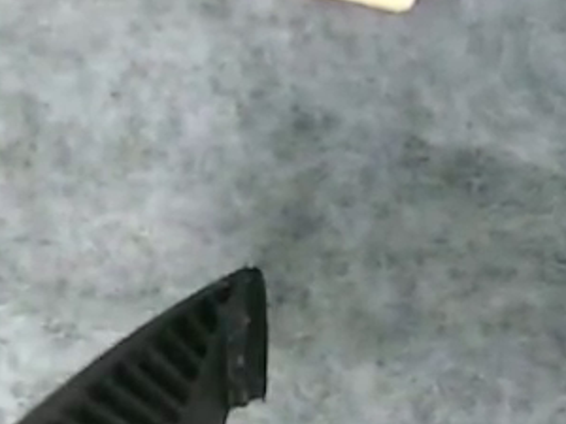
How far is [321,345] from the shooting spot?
0.129m

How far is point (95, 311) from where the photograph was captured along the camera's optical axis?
0.423 feet

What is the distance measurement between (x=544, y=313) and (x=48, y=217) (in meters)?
0.075

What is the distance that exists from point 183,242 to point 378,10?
0.143 feet

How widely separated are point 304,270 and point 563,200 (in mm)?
39

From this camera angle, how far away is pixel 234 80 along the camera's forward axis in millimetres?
120

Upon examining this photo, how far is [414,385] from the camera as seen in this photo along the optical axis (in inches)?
5.12

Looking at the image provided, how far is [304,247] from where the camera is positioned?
0.125 m

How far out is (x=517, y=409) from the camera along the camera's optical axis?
0.429 feet

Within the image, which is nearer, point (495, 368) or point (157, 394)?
point (157, 394)

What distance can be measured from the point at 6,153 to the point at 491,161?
0.227 ft

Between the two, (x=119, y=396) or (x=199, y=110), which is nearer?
(x=119, y=396)

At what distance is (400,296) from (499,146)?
1.05 inches

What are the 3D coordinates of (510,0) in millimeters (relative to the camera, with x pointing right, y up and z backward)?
(32, 29, -116)

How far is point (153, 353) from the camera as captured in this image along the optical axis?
0.104m

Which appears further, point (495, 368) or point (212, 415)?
point (495, 368)

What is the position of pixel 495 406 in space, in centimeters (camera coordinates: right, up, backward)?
(3.3, -3.0, -13.1)

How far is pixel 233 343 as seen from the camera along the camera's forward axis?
0.112 m

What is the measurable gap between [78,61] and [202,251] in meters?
0.032

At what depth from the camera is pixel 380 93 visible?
11.9 centimetres

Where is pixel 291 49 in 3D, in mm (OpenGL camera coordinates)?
(1, 23, -118)
